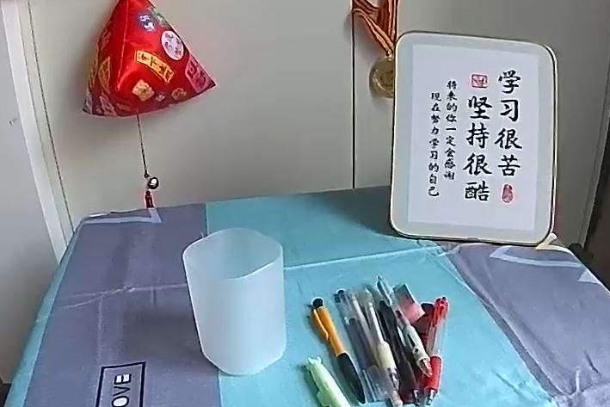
### What's the physical length of the frosted plastic cup at (238, 293)?
about 117 mm

### How much jaw opening does the frosted plastic cup at (238, 293) require?
about 70 mm

### Which is closer: the red pen at (439, 309), the frosted plastic cup at (238, 293)?
the frosted plastic cup

### At what distance from the camera does the red pouch at (147, 69) appear?
about 651 mm

